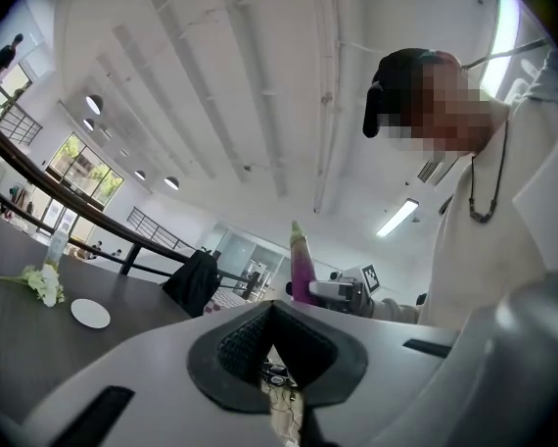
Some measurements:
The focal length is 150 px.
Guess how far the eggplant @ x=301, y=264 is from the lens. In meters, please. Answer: Around 0.25 metres.
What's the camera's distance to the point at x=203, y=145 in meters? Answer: Around 3.82 metres.
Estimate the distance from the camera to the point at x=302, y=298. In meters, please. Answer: Around 0.23 metres.
